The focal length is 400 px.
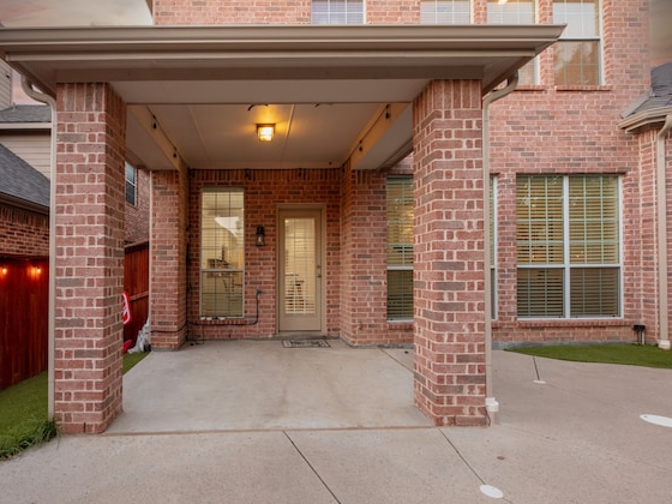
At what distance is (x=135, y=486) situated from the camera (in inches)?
87.9

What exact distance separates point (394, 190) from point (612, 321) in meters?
3.91

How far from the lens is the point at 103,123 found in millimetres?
2978

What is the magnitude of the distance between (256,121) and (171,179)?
6.74 ft

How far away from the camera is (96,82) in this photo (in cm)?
298

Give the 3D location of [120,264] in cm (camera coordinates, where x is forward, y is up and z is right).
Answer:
(327, -11, -181)

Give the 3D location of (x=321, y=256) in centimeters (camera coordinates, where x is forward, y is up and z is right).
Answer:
(687, -7, -27)

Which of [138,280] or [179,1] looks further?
[138,280]

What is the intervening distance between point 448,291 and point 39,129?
9152 mm

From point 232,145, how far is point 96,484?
4.41m

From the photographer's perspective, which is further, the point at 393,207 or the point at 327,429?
the point at 393,207

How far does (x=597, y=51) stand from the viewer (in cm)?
647

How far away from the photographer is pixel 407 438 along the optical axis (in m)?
2.91

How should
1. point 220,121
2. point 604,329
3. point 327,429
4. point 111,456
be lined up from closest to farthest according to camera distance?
point 111,456 < point 327,429 < point 220,121 < point 604,329

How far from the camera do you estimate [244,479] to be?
234 centimetres

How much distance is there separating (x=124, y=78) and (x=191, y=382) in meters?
3.00

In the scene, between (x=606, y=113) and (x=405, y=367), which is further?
(x=606, y=113)

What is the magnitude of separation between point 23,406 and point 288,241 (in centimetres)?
427

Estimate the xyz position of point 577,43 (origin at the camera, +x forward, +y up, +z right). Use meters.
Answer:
(6.46, 3.29, 3.81)

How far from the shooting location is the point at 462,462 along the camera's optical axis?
8.50 ft

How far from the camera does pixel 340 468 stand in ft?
8.14

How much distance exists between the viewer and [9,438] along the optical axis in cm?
261

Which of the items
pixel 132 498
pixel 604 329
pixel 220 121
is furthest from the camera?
pixel 604 329
